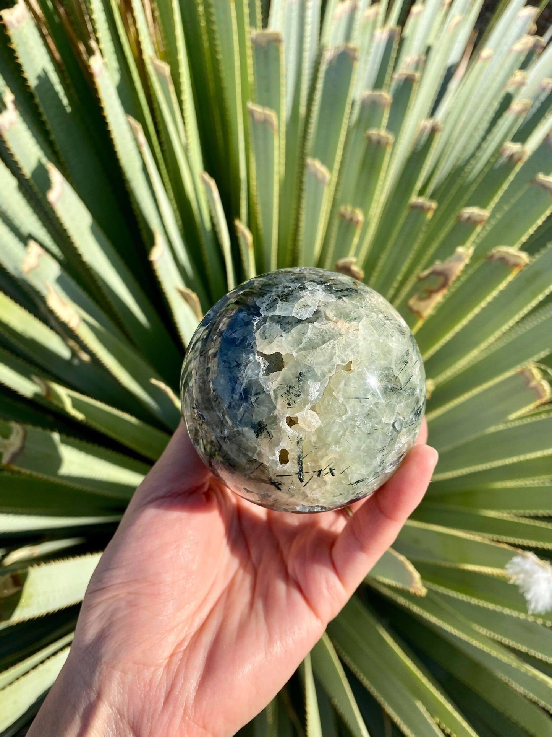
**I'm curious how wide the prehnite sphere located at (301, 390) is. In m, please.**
0.082 m

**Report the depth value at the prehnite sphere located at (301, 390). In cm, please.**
24.2 cm

